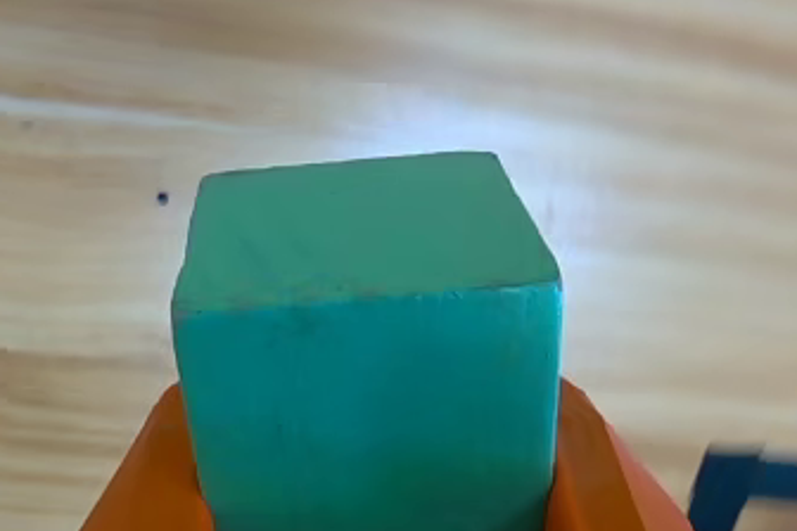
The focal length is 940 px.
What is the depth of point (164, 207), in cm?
27.5
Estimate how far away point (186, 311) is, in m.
0.10
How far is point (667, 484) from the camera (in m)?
0.32
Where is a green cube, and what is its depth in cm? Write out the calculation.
Position in the image: (371, 375)
Endpoints: (181, 387), (560, 356)
Size in pixels = √((560 - 181)² + (387 - 356)²) = 380 px
Physical size ≈ 4.1 cm
Distance = focal length · physical size / size in pixels = 940 · 4.1 / 380 = 10.1 cm
